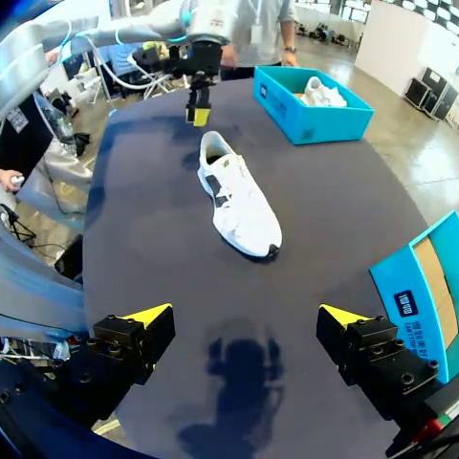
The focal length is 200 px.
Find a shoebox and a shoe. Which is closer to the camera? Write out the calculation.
Shoebox: at (304, 124), depth: about 48.8 cm
Shoe: at (245, 219), depth: about 36.0 cm
Depths: 36.0 < 48.8
Answer: shoe
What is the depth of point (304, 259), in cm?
40.2
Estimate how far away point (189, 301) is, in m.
0.36
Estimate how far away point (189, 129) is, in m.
0.58
